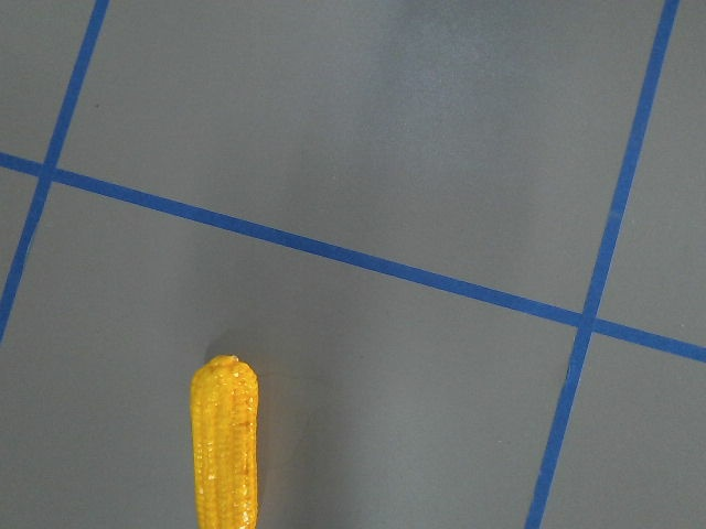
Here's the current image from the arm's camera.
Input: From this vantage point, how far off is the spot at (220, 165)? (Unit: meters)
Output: 0.366m.
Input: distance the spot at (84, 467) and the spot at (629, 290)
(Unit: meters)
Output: 0.403m.
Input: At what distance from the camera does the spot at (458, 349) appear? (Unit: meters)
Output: 0.356m.
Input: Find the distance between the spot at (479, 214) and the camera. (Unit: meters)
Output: 0.359m.
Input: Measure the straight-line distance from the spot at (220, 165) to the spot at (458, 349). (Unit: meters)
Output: 0.214m.
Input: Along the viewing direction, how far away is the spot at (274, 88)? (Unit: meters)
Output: 0.367m.
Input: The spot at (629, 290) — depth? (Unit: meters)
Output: 0.354m.
